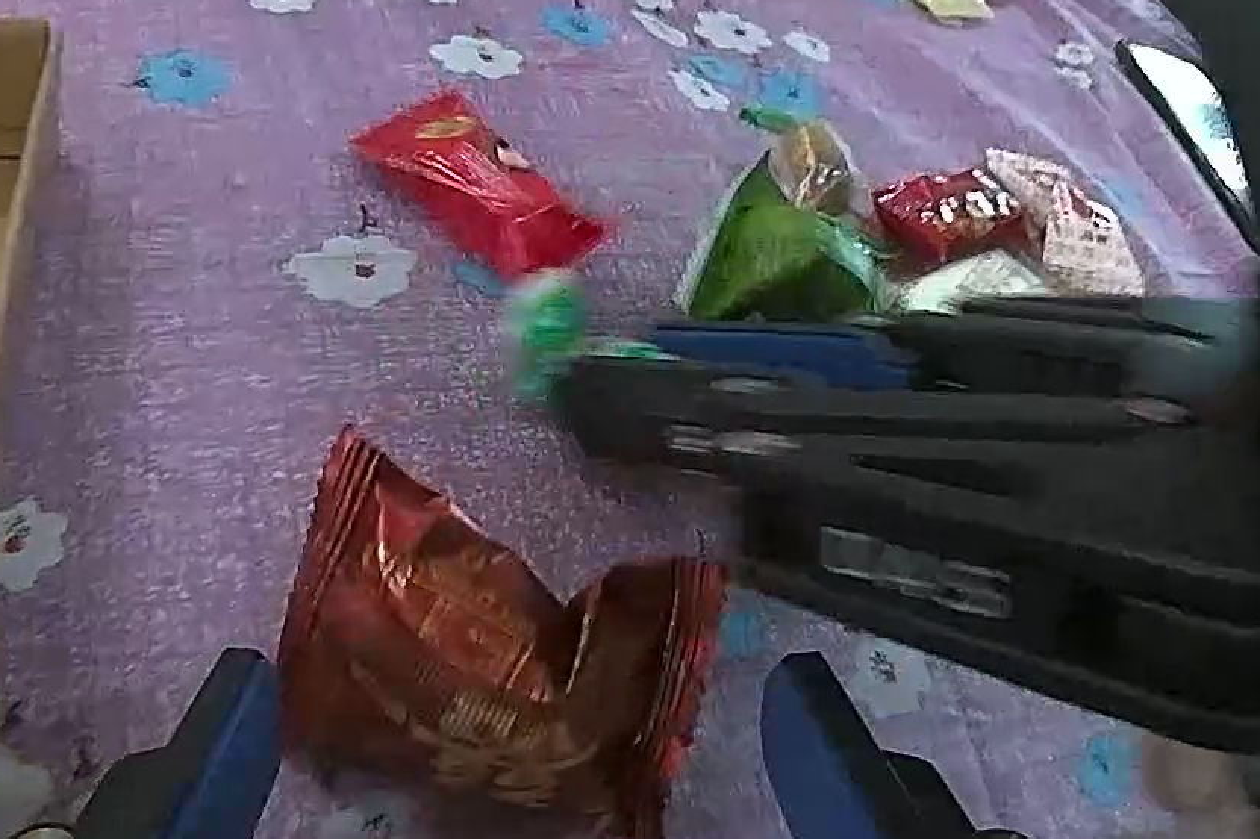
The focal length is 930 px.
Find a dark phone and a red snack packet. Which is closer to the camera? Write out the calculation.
Dark phone: at (1180, 91), depth ≈ 38.8 cm
Red snack packet: at (489, 200), depth ≈ 20.4 cm
Depths: 20.4 < 38.8
Closer: red snack packet
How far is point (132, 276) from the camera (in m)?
0.188
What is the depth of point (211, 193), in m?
0.207
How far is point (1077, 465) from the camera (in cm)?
8.7
